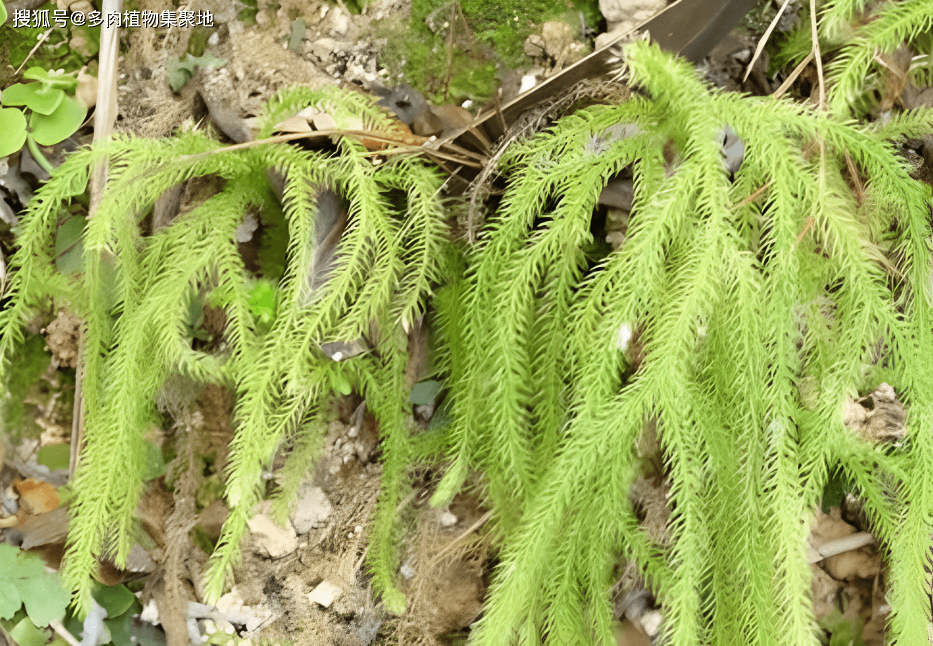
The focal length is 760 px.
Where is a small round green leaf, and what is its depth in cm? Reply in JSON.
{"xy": [58, 122], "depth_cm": 36.9}
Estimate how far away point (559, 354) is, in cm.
31.4
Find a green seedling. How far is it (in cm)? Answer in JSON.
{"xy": [188, 68], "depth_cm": 37.0}
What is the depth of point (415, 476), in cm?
35.6
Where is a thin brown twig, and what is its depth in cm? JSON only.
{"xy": [333, 132], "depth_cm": 31.1}
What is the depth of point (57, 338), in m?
0.37
